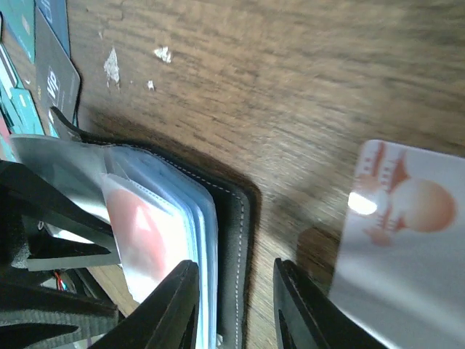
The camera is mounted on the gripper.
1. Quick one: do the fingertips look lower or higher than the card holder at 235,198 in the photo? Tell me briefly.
The fingertips are lower in the photo.
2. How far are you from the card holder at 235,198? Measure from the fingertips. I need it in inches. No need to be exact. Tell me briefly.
The Euclidean distance from the gripper fingertips to the card holder at 235,198 is 1 inch.
